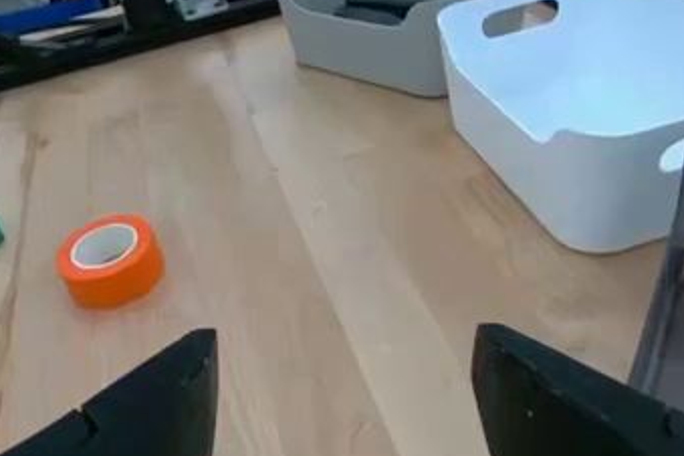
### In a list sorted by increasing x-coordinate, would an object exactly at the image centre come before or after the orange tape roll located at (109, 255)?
after

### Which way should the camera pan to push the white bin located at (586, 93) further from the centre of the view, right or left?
left

